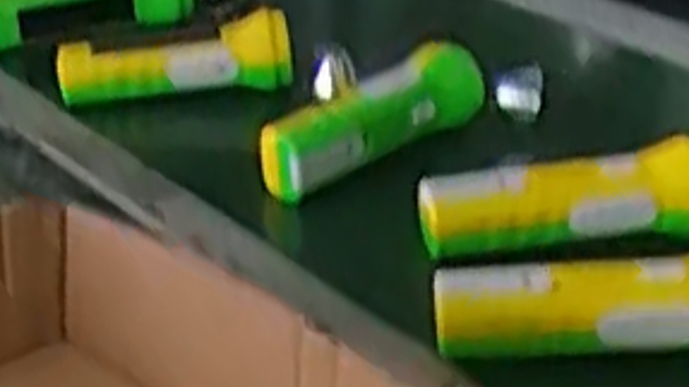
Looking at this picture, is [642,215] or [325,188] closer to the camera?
[642,215]

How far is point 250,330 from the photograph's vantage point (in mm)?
599

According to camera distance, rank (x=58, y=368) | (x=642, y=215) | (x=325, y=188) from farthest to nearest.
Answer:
1. (x=325, y=188)
2. (x=642, y=215)
3. (x=58, y=368)

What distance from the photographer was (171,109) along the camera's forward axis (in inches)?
40.67

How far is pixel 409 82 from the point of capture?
0.929 meters

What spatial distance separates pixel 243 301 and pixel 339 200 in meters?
0.311

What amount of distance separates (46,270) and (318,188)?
0.756 ft

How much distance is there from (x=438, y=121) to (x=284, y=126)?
0.398 feet

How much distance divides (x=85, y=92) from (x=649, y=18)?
0.460m

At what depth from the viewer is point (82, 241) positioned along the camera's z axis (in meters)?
0.684

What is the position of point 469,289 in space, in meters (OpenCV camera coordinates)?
(0.061, 0.047, 0.704)

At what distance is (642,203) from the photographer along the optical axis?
795 millimetres

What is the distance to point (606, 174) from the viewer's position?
2.625 ft

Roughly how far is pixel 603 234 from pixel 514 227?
0.049m

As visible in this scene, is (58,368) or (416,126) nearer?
(58,368)

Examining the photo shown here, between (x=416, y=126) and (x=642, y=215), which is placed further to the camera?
(x=416, y=126)

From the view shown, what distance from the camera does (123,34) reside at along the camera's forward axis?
1099mm

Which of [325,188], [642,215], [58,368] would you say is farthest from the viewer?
[325,188]

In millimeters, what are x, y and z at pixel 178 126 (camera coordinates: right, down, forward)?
(-123, -50, 1055)

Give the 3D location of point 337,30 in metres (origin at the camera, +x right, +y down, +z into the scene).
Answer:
(-0.008, -0.161, 1.419)

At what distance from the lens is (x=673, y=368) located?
0.721 metres

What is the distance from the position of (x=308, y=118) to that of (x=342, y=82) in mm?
170

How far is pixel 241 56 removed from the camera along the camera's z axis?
98.3cm
